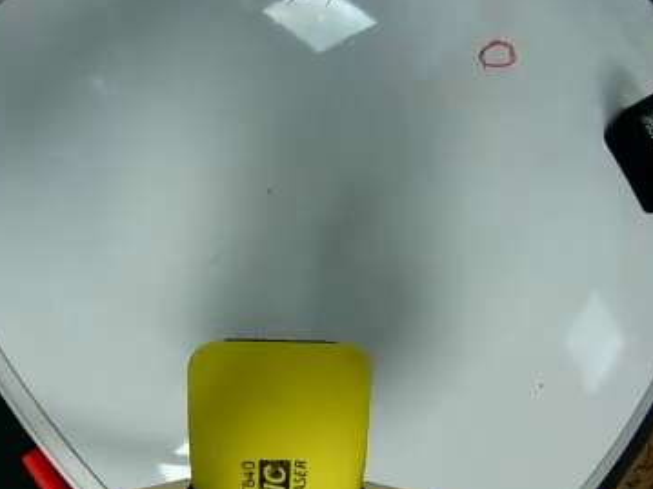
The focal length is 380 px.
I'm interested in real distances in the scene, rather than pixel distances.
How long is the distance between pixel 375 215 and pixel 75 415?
0.18 meters

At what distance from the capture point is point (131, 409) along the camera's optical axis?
0.15 m

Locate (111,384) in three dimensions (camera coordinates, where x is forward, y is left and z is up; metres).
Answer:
(0.149, 0.100, -0.062)

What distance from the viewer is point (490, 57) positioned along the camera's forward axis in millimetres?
221

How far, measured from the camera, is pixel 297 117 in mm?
189

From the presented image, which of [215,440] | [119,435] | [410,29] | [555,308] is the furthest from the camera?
[410,29]

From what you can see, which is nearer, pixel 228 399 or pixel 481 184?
pixel 228 399

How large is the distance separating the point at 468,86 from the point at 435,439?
20.1 cm

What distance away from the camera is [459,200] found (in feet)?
0.64

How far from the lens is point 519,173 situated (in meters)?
0.20

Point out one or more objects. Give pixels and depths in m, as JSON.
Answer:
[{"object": "eraser", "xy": [281, 422], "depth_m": 0.083}, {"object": "board", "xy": [231, 168], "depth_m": 0.179}]

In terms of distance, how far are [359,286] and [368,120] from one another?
3.42 inches

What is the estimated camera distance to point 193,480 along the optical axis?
76 millimetres

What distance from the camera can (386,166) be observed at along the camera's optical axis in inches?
7.51

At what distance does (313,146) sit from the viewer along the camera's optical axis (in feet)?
0.61

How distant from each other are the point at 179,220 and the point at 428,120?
14.0cm

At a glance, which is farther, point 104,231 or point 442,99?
point 442,99

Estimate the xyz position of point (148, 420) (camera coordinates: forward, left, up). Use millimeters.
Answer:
(149, 82, -79)
